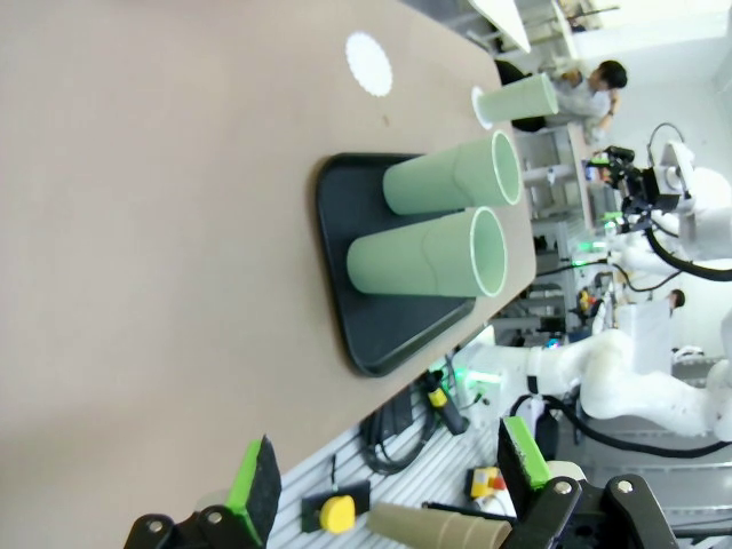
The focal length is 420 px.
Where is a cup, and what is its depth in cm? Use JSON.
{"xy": [453, 256], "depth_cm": 36.7}
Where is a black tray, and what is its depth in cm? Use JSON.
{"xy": [384, 328], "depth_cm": 51.3}
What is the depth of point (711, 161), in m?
3.31
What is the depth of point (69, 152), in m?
0.24
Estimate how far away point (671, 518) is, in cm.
221.2
